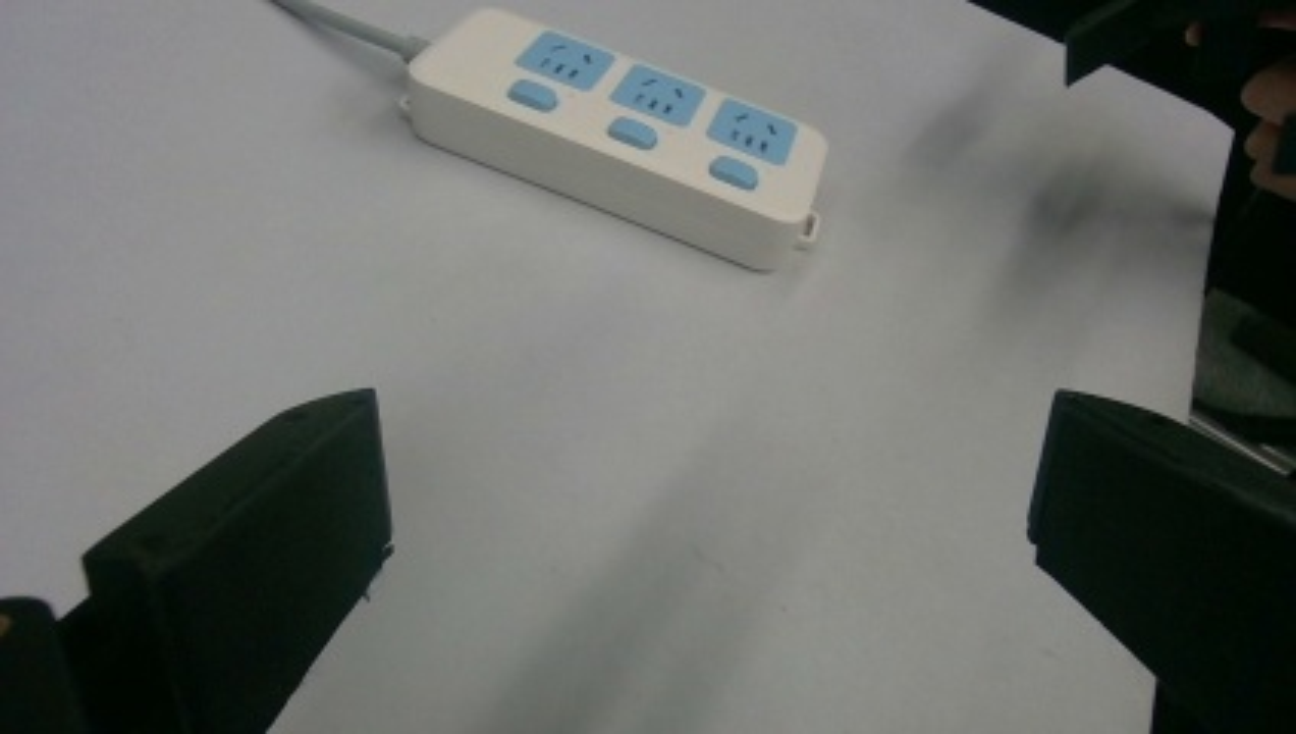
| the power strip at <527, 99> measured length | 17 cm |
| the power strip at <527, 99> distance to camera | 25 cm |
